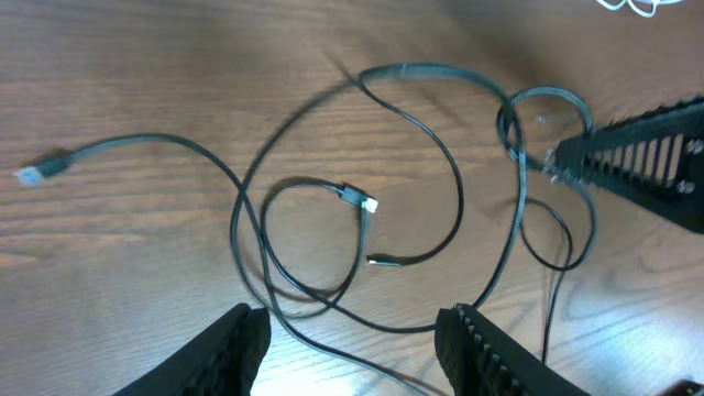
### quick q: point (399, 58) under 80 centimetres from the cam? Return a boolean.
True

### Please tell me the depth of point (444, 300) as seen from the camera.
40.0 centimetres, roughly.

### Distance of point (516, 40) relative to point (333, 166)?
roughly 32.3 centimetres

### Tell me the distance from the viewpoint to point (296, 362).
I'd estimate 33.5 centimetres.

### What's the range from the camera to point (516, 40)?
Point (516, 40) sits about 48.1 centimetres away.

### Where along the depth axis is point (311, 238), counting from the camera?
Point (311, 238) sits about 35.2 centimetres away.

